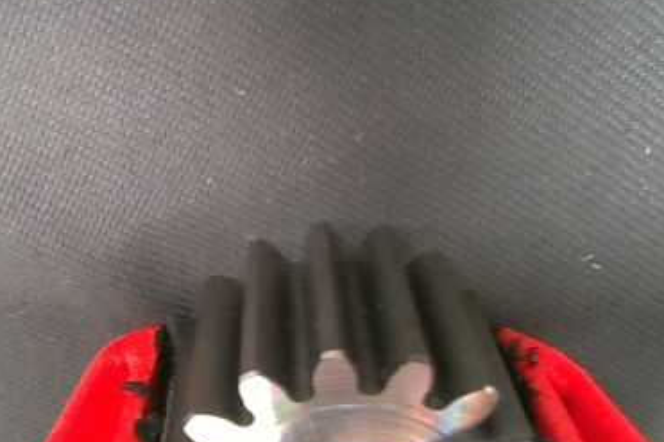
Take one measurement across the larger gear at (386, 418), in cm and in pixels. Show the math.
Actual size ≈ 3.8 cm
Edge pixels: (172, 406), (526, 426)
Apparent size = sqrt((526 - 172)^2 + (426 - 406)^2) = 355 px
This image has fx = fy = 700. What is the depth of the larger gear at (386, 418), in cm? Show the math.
Distance = focal length * actual size / apparent size = 700 * 3.8 / 355 = 7.5 cm
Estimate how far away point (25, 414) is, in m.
0.10
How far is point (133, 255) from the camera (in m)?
0.09
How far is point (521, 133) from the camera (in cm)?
8.4
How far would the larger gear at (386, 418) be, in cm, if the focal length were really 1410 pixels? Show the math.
Distance = focal length * actual size / apparent size = 1410 * 3.8 / 355 = 15.1 cm
